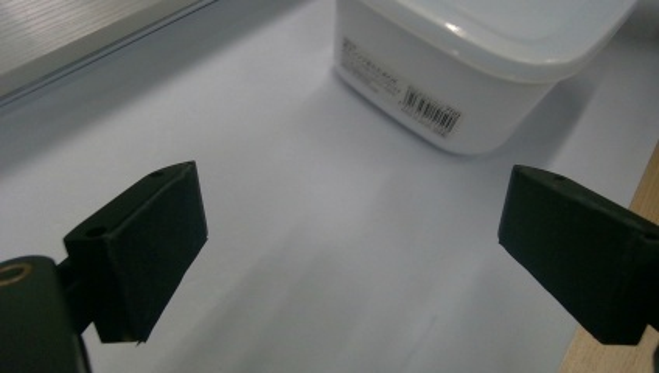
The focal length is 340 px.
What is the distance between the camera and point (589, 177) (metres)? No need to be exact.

0.17 metres

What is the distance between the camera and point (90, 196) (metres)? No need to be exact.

0.15 metres

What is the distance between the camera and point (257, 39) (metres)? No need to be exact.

0.20 metres

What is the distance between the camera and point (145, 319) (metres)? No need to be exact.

0.07 metres

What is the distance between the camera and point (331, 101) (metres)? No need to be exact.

0.18 metres

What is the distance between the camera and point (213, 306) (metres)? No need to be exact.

0.13 metres

